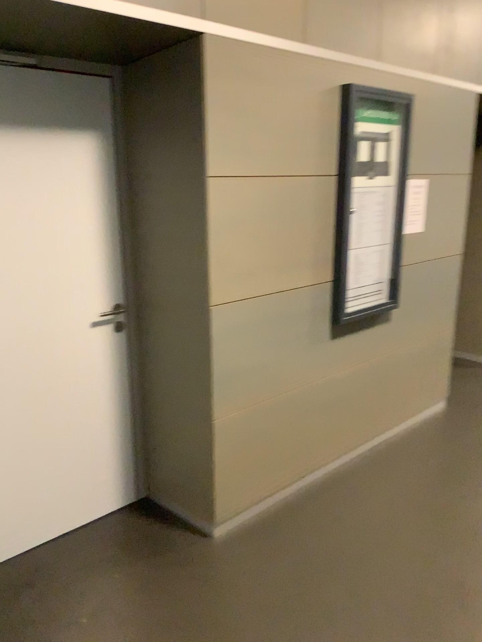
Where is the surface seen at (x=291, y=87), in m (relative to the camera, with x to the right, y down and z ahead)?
(0.22, -0.96, 2.26)

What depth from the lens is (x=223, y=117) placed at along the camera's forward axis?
2.04 meters

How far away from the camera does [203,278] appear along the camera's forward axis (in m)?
2.19

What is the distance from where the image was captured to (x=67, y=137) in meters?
2.14

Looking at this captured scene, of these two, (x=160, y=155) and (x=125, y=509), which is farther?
(x=125, y=509)

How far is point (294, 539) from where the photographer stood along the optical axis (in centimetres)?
242

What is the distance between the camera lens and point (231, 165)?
210 centimetres

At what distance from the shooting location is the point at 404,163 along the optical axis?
276 cm

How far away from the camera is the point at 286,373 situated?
101 inches

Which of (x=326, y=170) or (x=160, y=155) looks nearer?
(x=160, y=155)

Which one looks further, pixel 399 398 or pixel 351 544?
pixel 399 398

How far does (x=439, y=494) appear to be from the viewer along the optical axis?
274cm

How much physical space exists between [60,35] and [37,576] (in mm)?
2060

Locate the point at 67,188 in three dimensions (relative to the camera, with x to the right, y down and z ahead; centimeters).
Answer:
(-70, -52, 219)

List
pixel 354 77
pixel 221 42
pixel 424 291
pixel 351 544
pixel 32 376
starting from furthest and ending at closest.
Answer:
1. pixel 424 291
2. pixel 354 77
3. pixel 351 544
4. pixel 32 376
5. pixel 221 42

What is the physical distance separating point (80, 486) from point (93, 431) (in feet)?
0.86

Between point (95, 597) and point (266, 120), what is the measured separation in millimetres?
2016

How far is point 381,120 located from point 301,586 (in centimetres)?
217

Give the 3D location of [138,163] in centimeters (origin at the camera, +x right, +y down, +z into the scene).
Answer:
(-43, -64, 227)

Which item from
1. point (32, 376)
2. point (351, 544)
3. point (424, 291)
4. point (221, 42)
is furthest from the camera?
point (424, 291)

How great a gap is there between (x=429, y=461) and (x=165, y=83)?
7.96 ft

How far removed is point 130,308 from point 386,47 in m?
1.84

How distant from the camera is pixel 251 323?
238cm
